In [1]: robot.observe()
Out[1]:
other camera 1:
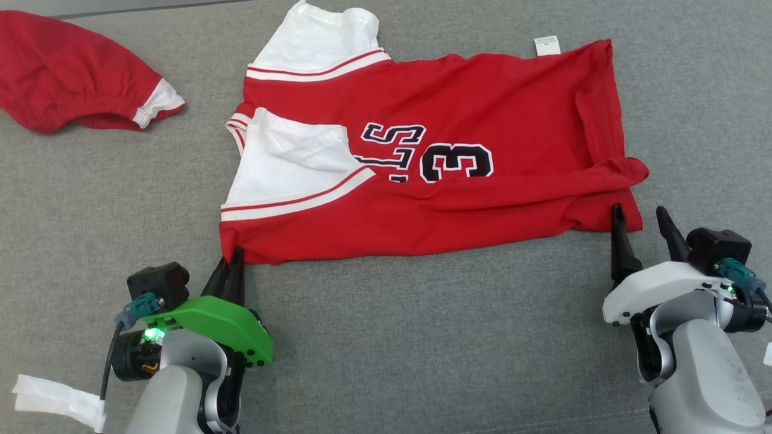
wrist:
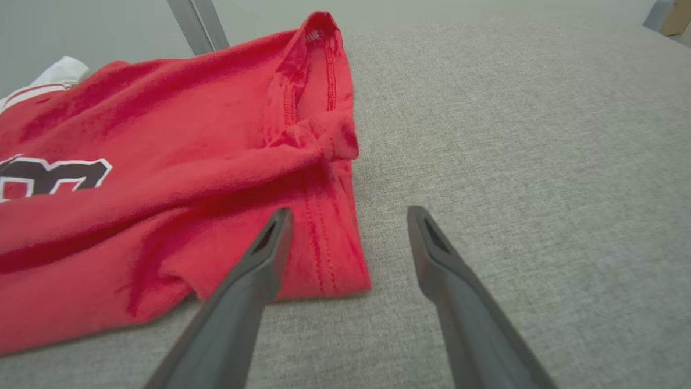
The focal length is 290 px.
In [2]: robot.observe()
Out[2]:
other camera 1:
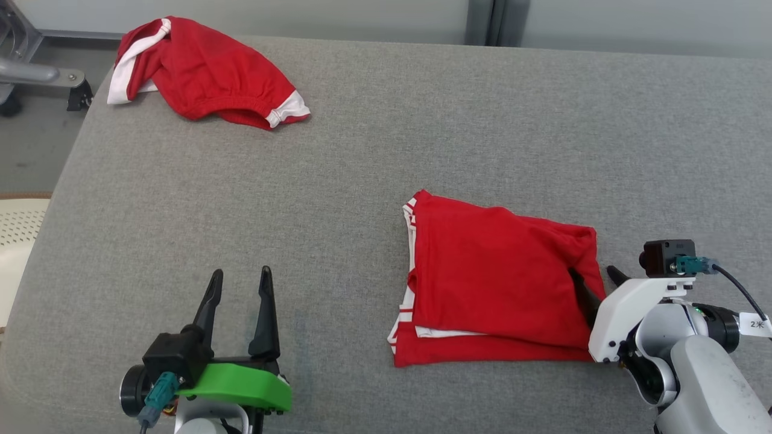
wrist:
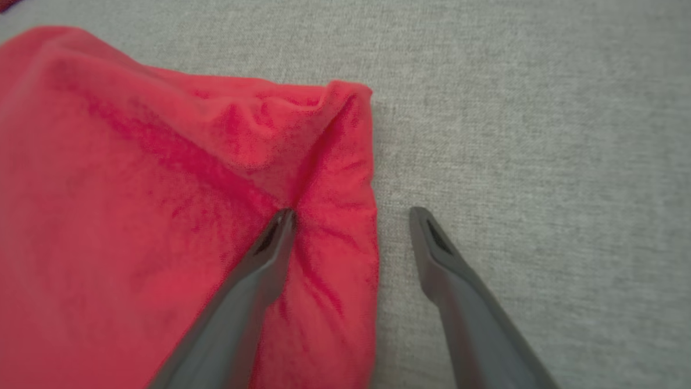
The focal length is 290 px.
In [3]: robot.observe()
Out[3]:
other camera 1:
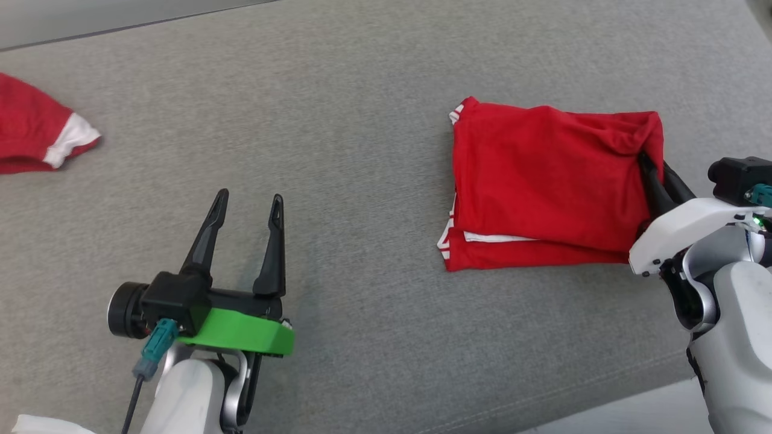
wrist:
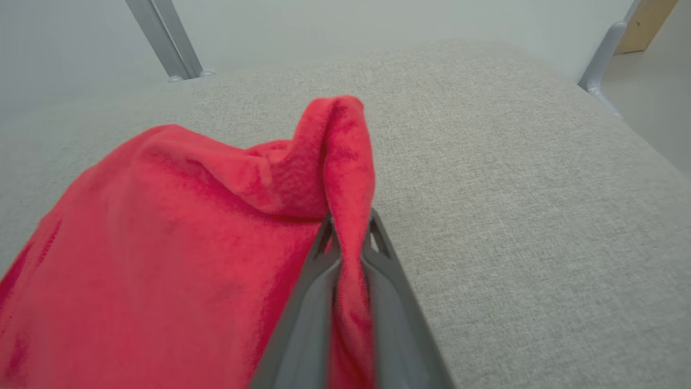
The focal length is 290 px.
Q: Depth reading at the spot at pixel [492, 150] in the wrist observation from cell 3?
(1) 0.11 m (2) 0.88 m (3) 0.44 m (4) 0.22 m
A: 4
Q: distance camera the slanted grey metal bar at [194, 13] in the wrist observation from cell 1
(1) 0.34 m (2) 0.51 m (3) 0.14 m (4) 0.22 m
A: 2
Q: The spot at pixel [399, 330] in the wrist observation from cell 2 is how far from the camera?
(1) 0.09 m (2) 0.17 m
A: 1
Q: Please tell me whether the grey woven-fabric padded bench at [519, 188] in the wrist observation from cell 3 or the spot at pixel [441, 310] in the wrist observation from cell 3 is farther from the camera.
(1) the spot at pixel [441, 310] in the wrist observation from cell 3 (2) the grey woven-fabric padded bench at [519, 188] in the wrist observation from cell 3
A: 2
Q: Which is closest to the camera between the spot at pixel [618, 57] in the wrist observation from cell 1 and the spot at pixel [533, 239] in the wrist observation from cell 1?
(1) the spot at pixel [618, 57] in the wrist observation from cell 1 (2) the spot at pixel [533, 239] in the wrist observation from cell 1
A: 2
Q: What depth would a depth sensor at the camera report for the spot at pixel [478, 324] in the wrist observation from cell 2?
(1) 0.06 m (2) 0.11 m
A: 1
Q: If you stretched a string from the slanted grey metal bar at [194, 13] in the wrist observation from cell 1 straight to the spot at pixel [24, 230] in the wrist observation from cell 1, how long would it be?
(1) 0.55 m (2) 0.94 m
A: 1
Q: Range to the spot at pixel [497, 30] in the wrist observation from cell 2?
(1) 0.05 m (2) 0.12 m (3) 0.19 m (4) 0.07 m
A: 2
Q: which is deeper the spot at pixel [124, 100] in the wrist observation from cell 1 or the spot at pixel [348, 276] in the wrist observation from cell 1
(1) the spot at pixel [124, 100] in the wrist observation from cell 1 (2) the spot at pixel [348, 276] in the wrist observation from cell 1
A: 1
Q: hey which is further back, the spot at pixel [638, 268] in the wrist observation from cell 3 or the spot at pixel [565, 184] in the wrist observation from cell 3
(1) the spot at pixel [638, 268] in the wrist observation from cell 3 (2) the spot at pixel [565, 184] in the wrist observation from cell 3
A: 2
